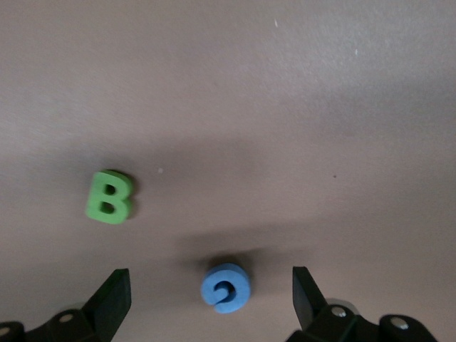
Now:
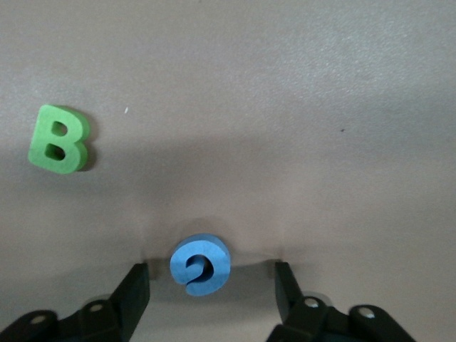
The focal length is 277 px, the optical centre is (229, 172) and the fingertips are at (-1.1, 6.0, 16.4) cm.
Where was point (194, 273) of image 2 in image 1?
[220, 296]
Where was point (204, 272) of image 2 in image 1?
[229, 294]
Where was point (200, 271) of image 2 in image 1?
[226, 293]
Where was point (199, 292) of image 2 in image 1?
[225, 310]
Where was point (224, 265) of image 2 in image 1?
[244, 288]
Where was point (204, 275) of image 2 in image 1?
[229, 296]
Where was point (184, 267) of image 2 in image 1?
[212, 291]
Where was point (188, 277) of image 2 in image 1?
[216, 299]
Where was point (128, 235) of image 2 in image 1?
[166, 267]
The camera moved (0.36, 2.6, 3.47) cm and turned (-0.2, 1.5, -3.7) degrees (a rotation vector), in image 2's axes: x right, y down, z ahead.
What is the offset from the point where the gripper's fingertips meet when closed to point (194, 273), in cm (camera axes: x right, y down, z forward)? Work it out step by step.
Match in image 1: (220, 296)
Lens distortion: small
With the camera's turn undone = (220, 296) rotated by (0.2, -1.5, 3.7) degrees = (205, 294)
Disparity in y = 294 - 273 = 21 px
Pixels from centre = 294 - 172 = 122 px
Depth = (focal length × move down - pixels from centre × move ahead) / disparity = (277 × 2.6 - 122 × 3.47) / 21 = (720.2 - 423.34) / 21 = 296.86 / 21 = 14.1 cm
Right of the camera = (x - centre x) × depth / focal length = (194 - 229) × 14.1 / 277 = -1.8 cm
Down from the camera = (y - centre y) × depth / focal length = (273 - 172) × 14.1 / 277 = 5.1 cm
Offset = (right, down, depth) - fingertips = (-1.8, 5.1, 14.1) - (-1.1, 6.0, 16.4) = (-0.7, -0.9, -2.3) cm
Between the fingers? maybe
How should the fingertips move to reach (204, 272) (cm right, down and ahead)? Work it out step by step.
Match in image 1: (229, 294)
Lens distortion: small
With the camera's turn undone = (229, 294) rotated by (0.2, -1.5, 3.7) degrees = (214, 292)
Disparity in y = 292 - 272 = 20 px
Pixels from centre = 292 - 172 = 120 px
Depth = (focal length × move down - pixels from centre × move ahead) / disparity = (277 × 2.6 - 120 × 3.47) / 20 = (720.2 - 416.4) / 20 = 303.8 / 20 = 15.2 cm
Right of the camera = (x - centre x) × depth / focal length = (204 - 229) × 15.2 / 277 = -1.4 cm
Down from the camera = (y - centre y) × depth / focal length = (272 - 172) × 15.2 / 277 = 5.5 cm
Offset = (right, down, depth) - fingertips = (-1.4, 5.5, 15.2) - (-1.1, 6.0, 16.4) = (-0.3, -0.5, -1.2) cm
Between the fingers? yes
